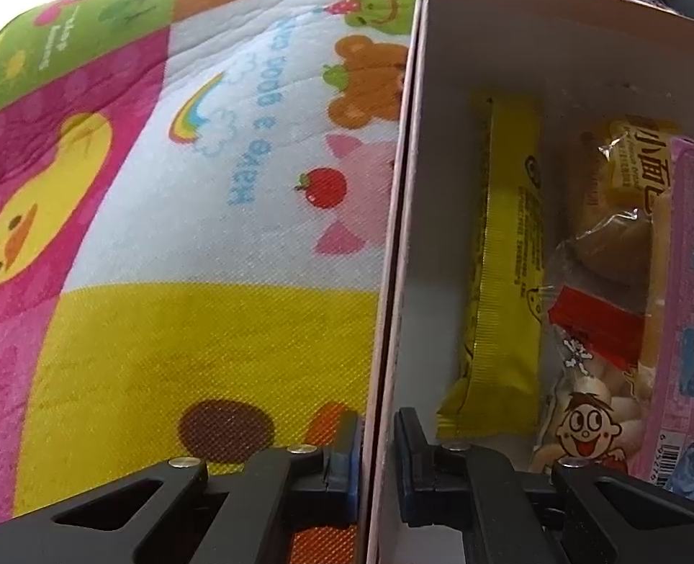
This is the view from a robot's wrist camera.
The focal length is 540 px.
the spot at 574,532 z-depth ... 75mm
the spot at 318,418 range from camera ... 173mm
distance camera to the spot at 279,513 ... 78mm
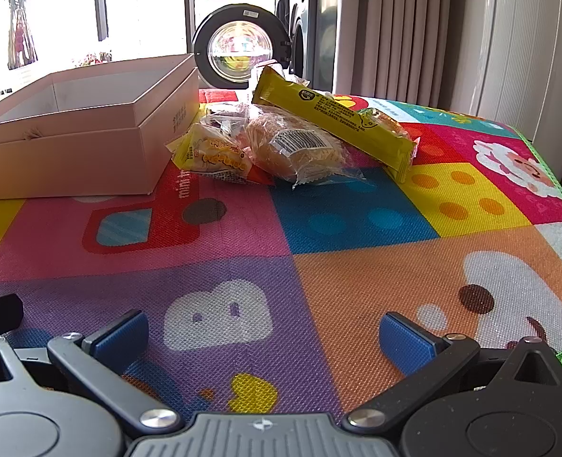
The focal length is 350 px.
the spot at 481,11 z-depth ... 585mm
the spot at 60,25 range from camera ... 1975mm
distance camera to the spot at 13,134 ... 201mm
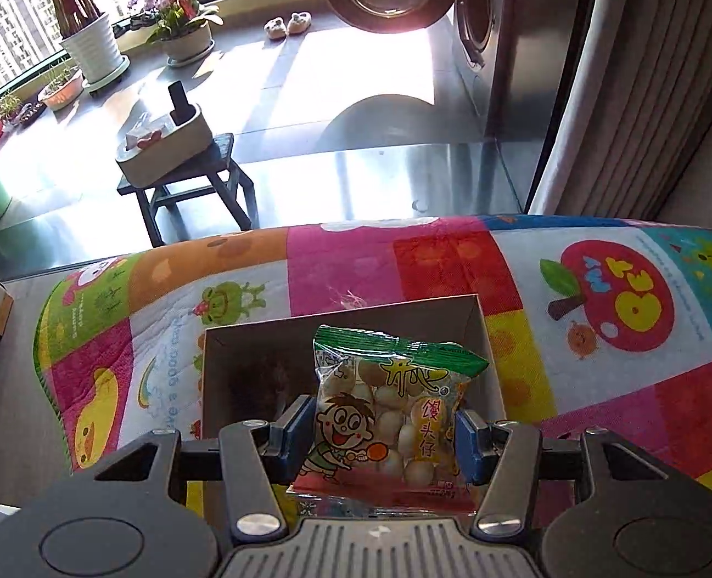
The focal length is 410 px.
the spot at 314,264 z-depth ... 384mm
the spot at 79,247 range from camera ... 1228mm
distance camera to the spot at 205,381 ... 265mm
